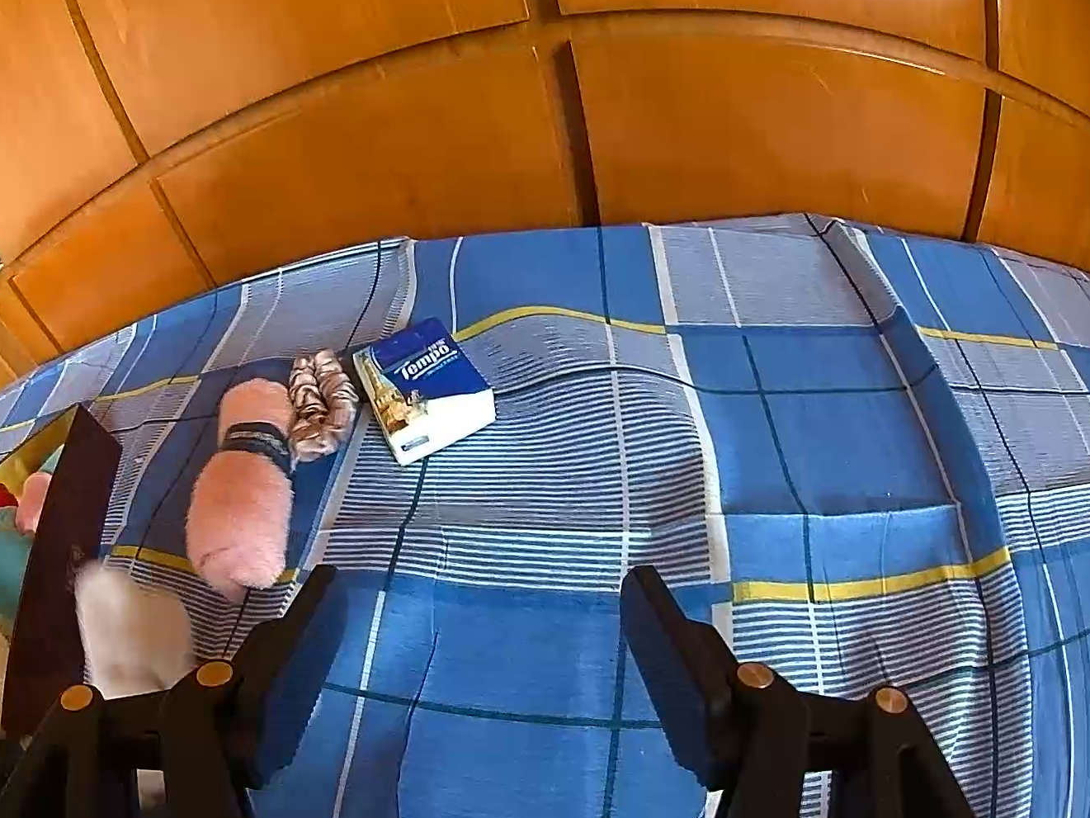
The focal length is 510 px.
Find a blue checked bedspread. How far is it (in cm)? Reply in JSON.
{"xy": [825, 479], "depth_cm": 18.4}
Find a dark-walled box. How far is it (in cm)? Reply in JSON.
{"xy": [58, 561], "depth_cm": 21.4}
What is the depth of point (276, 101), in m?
0.313
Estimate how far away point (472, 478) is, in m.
0.227
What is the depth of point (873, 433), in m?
0.191
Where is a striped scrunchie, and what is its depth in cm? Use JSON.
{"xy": [322, 404], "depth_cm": 25.3}
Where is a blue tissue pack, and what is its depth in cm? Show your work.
Position in the image: (425, 388)
Endpoints: (373, 413), (473, 363)
Apparent size = √((473 − 373)² + (413 − 363)²) = 112 px
Real size ≈ 5.3 cm
Distance from the camera = focal length × real size / apparent size = 510 × 5.3 / 112 = 24.1 cm
